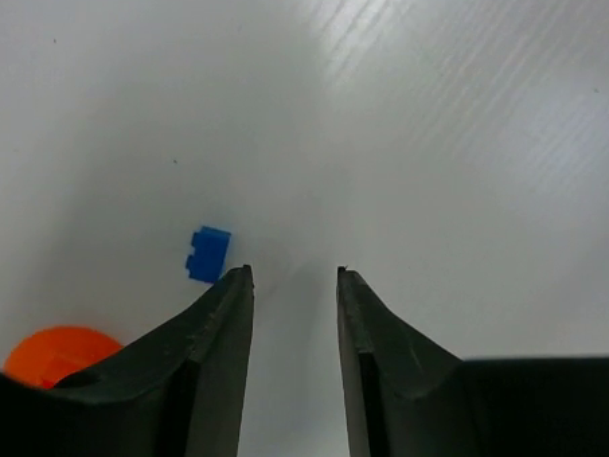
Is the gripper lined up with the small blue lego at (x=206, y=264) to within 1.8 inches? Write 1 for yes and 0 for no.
1

